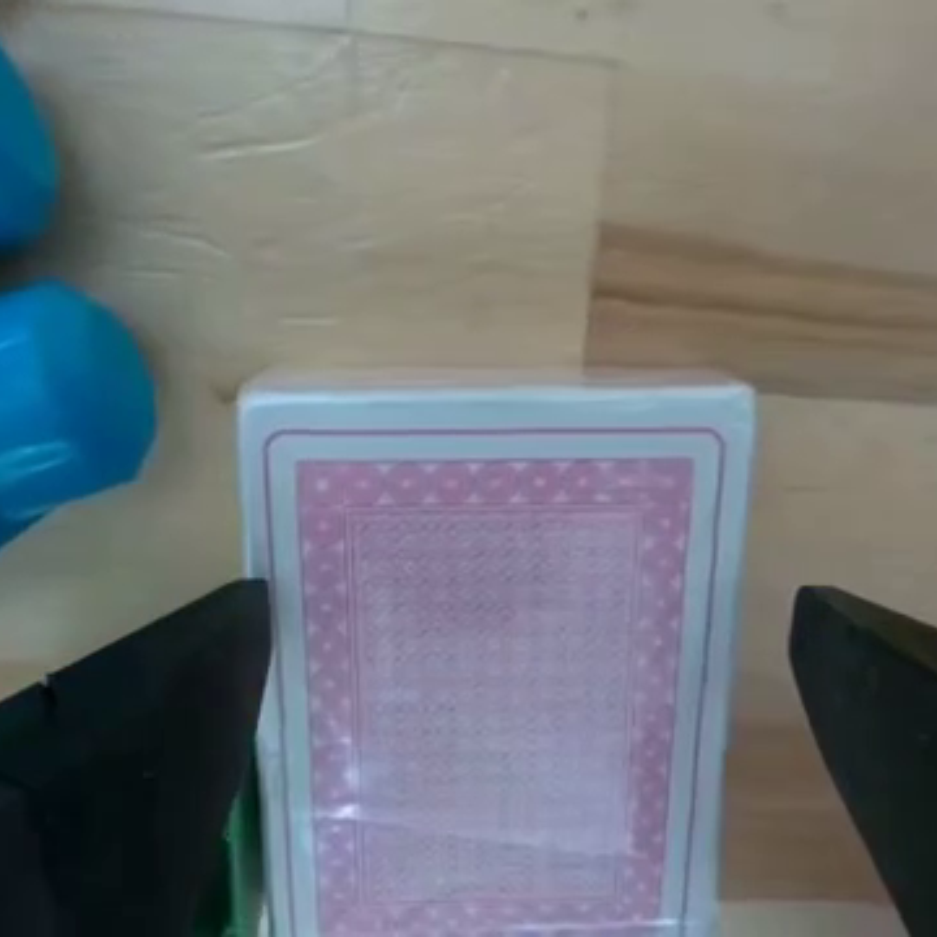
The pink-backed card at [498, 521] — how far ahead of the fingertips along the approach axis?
0.6cm

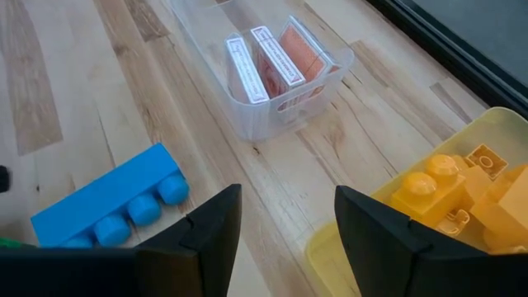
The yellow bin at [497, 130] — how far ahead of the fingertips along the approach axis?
17.2cm

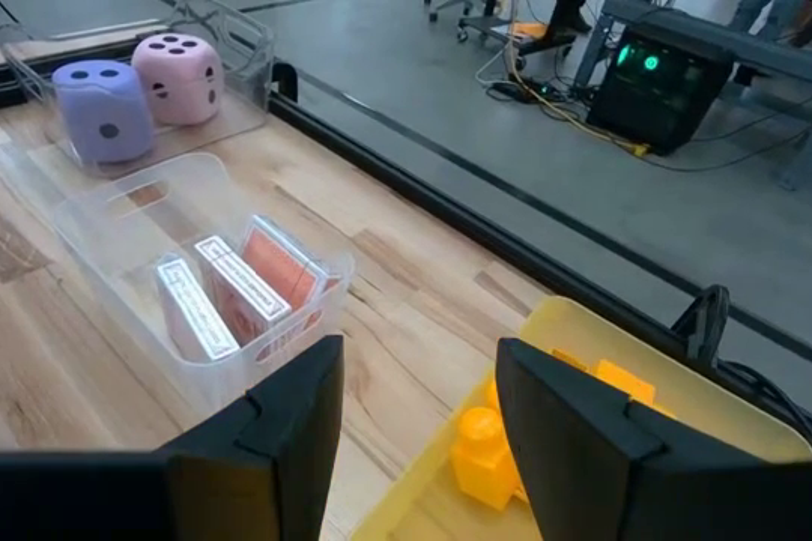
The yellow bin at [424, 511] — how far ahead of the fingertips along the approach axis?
14.2cm

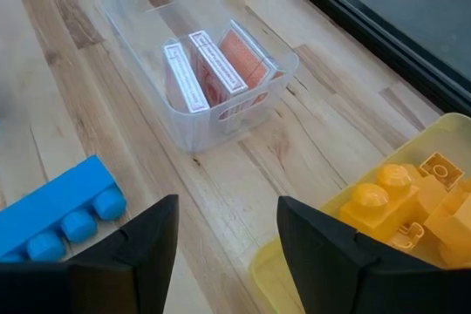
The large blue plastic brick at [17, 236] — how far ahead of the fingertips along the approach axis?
10.4cm

